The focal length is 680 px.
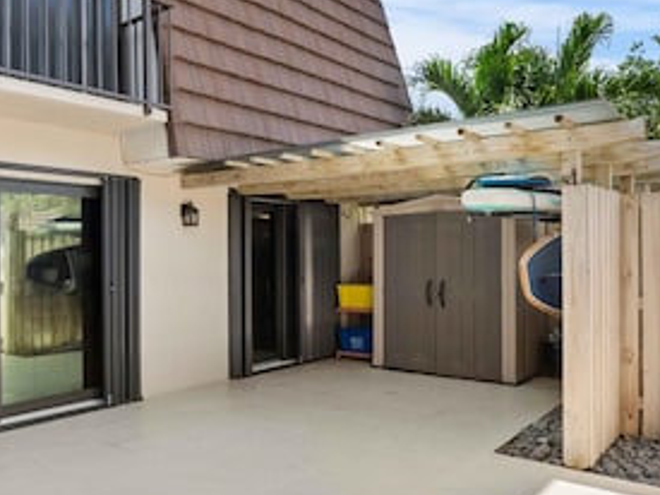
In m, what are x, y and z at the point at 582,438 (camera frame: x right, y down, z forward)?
(1.67, 1.31, 4.83)

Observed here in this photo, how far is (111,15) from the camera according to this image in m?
6.49

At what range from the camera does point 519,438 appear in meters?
5.59

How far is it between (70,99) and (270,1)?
12.4ft

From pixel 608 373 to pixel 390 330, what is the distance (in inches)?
155

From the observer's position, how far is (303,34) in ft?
29.1

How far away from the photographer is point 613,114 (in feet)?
15.4

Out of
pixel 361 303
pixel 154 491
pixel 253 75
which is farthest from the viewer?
pixel 361 303

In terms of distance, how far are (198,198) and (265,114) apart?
46.7 inches

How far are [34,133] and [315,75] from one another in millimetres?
4076

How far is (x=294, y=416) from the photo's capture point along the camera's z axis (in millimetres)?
6182

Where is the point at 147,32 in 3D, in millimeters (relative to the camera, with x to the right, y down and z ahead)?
(-1697, -1958, 6221)

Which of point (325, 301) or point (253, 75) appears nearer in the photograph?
point (253, 75)

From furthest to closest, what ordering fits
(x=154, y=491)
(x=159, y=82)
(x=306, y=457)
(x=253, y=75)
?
(x=253, y=75) → (x=159, y=82) → (x=306, y=457) → (x=154, y=491)

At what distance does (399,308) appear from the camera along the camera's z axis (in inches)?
355

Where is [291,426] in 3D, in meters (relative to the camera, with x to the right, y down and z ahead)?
(-0.35, 1.57, 5.83)

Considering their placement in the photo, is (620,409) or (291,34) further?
(291,34)

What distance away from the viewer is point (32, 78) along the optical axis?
4920 mm

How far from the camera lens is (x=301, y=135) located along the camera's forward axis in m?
8.23

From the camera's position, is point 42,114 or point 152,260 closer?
point 42,114

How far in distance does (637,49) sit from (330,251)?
18.8 feet

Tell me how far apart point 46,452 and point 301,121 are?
4986 millimetres

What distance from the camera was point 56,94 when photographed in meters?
5.15
